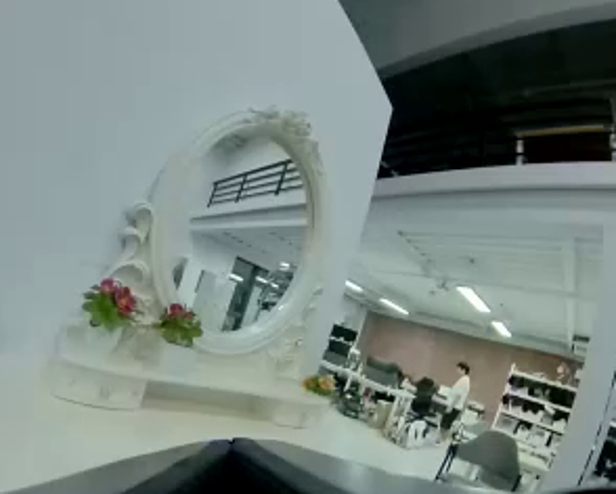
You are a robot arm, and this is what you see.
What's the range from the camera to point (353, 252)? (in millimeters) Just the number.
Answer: 1162
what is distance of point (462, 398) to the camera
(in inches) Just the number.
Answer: 225.5
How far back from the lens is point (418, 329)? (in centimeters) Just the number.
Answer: 571.5
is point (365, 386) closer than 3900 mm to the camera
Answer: No.
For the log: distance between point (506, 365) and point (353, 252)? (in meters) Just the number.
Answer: 6.406
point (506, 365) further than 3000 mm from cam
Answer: Yes.
